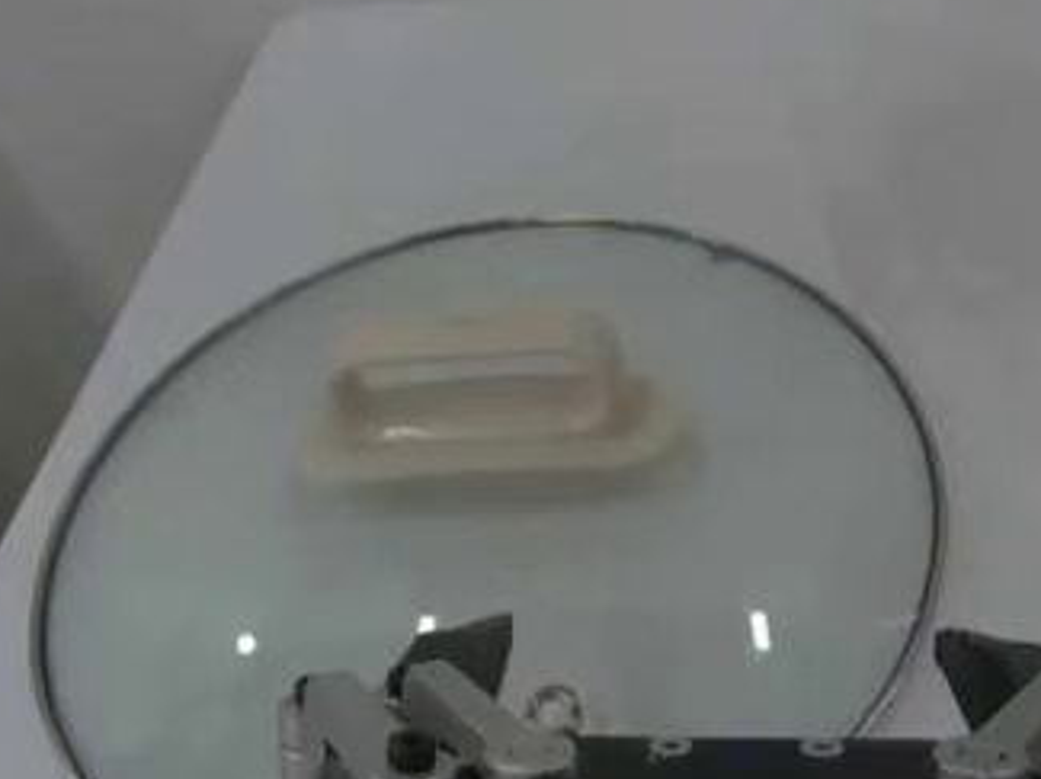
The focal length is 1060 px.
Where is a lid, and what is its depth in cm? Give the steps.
Pixel: (562, 424)
Opposite edges: (40, 687), (904, 392)
Size in pixels = √((904 - 40)² + (687 - 392)²) = 913 px
Actual size ≈ 28.3 cm
Distance from the camera = focal length · actual size / size in pixels = 1060 · 28.3 / 913 = 32.9 cm
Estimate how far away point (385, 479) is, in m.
0.346
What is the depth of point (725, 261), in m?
0.418
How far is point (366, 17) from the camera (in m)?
0.613
